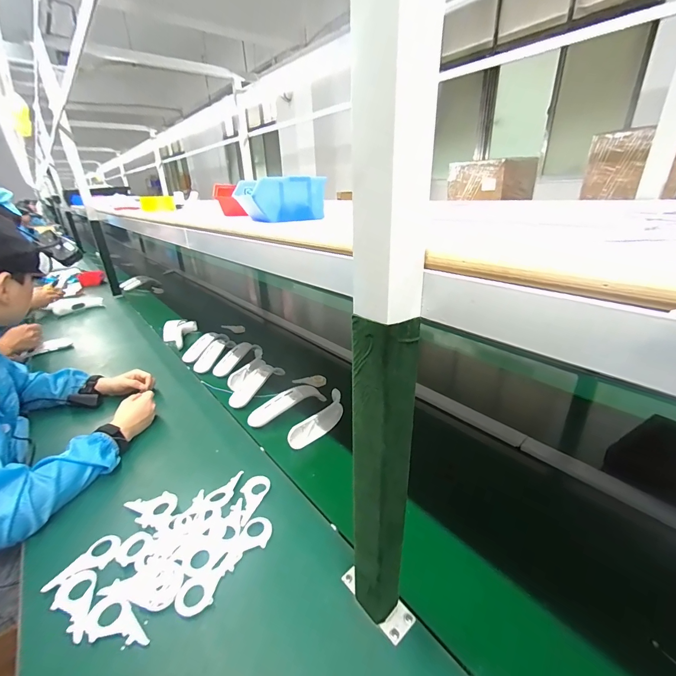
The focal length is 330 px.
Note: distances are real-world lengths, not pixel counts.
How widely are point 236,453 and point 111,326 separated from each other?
1.080 meters

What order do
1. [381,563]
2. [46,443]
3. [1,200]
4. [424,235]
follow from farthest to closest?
[1,200], [46,443], [381,563], [424,235]

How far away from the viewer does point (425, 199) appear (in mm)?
238

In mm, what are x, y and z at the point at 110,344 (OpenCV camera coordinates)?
(-846, 25, 1230)

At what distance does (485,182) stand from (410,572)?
82.83 inches

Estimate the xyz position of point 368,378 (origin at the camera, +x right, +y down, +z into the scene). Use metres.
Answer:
(0.026, 0.035, 0.285)

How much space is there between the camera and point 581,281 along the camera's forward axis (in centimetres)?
18.2

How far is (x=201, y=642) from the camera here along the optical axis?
1.314 feet

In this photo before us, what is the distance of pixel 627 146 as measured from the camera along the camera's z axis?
1.518 metres

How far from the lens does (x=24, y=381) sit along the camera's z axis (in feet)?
2.743

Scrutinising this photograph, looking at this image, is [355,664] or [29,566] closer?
[355,664]

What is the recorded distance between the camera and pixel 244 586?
0.455 m

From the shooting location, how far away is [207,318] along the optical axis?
1318 mm

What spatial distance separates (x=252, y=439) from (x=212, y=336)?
557 millimetres

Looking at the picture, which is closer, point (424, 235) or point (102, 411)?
point (424, 235)

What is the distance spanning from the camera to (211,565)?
0.482m

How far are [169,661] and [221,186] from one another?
0.765m

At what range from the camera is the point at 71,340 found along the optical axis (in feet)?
4.121

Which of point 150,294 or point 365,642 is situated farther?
point 150,294

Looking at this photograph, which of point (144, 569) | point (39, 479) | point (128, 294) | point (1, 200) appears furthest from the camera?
point (128, 294)

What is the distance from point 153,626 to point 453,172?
7.895 feet

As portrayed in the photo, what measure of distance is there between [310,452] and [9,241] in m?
0.697

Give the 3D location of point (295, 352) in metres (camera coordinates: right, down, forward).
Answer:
(-0.185, 0.063, 1.433)
